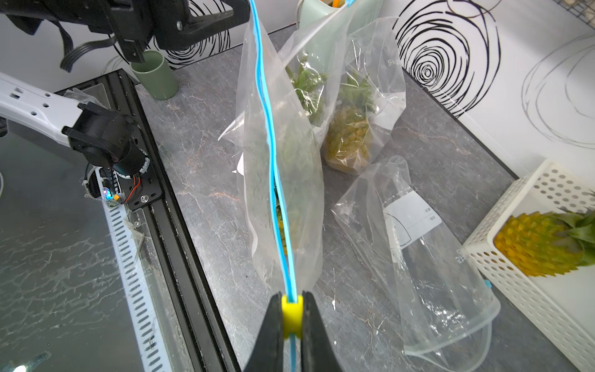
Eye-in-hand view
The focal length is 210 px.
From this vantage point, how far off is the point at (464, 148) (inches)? 20.5 in
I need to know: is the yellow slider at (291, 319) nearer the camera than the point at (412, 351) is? Yes
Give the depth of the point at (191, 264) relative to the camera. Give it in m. 0.407 m
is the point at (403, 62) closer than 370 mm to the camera No
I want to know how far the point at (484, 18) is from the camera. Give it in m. 0.449 m
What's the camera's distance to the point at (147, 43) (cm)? 17.3 cm
